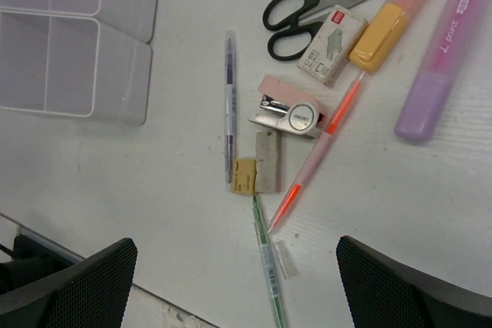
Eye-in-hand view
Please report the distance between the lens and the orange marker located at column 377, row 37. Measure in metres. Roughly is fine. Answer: 0.25 m
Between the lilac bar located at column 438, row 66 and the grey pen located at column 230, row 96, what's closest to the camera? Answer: the lilac bar
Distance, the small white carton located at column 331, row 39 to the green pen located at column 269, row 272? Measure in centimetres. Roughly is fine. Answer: 20 cm
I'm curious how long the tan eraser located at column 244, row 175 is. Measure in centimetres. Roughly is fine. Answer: 3 cm
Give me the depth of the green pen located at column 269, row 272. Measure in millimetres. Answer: 308 mm
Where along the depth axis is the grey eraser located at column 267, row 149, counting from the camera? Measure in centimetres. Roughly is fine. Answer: 30 cm
